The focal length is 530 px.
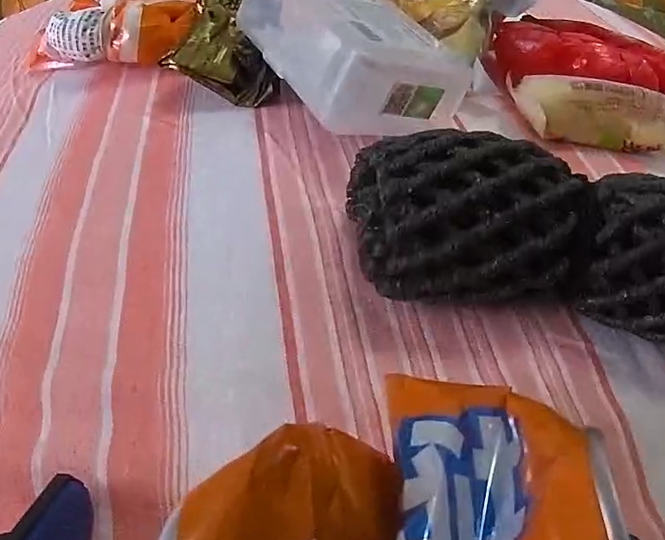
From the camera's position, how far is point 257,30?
0.196 meters

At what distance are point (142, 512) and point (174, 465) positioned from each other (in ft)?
0.045

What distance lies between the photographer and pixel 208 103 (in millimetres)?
220

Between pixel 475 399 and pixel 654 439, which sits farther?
pixel 654 439

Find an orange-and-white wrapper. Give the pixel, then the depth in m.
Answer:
(111, 32), 0.221 m

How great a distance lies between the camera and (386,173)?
0.135m

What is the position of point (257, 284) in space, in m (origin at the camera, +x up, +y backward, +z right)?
(-0.004, -0.149, -0.021)

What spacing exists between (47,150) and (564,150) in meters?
0.218

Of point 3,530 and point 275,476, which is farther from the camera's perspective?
point 3,530

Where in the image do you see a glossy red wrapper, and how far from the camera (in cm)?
(597,58), 21.2 cm

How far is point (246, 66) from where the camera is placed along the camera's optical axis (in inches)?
8.40

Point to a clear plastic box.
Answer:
(355, 53)

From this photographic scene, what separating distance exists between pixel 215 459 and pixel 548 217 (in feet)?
0.333

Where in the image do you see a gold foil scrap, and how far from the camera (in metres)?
[217,36], 0.213 metres

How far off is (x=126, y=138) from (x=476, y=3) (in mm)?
167

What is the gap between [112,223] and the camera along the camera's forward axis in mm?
167

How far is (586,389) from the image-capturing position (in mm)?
130

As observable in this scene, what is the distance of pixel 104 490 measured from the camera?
0.105 meters

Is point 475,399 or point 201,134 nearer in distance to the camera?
point 475,399

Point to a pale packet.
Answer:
[606, 118]

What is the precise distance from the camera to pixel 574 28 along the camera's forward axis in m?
0.246

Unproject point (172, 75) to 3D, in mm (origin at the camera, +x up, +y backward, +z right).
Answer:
(98, -241, -77)
